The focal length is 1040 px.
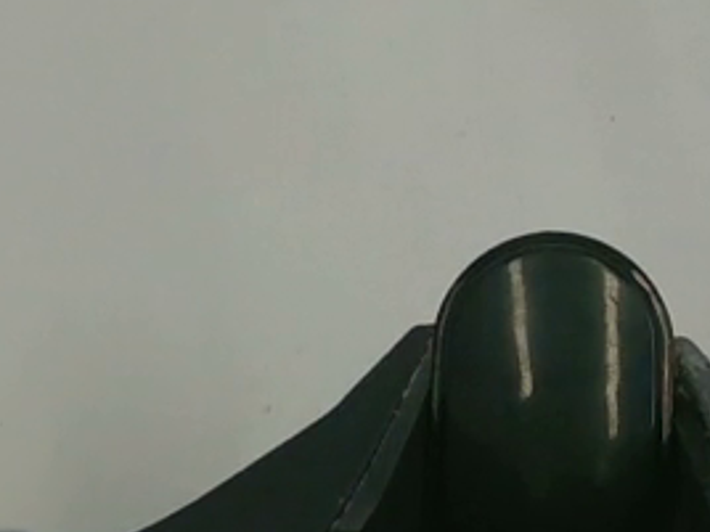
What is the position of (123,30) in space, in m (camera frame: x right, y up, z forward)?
(-0.073, 0.076, 0.349)

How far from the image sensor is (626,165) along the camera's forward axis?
1.118 feet

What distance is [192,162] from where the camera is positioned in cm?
32.1

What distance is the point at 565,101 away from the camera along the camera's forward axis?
35.4cm

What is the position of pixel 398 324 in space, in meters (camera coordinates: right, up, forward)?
(0.013, -0.016, 0.297)

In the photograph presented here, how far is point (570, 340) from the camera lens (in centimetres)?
11.2

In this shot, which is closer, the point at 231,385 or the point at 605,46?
the point at 231,385

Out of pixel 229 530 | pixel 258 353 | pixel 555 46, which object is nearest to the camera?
pixel 229 530

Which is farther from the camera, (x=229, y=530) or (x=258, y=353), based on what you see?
(x=258, y=353)

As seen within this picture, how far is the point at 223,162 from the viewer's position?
0.323 meters

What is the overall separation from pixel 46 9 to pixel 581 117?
178 mm

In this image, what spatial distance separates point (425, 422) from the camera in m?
0.117

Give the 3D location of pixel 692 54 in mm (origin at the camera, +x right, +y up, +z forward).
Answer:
(128, 81, 376)

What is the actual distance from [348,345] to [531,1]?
16.5 cm

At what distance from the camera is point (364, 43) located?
1.175ft

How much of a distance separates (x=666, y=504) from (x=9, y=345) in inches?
8.27

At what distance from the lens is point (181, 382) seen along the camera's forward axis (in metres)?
0.281

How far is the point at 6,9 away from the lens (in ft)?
1.141

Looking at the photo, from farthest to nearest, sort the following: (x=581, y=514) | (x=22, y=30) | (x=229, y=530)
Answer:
(x=22, y=30) > (x=581, y=514) > (x=229, y=530)

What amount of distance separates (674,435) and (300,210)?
0.699ft

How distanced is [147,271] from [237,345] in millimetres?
34

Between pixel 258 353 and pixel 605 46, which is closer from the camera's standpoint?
pixel 258 353

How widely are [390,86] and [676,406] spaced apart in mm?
248
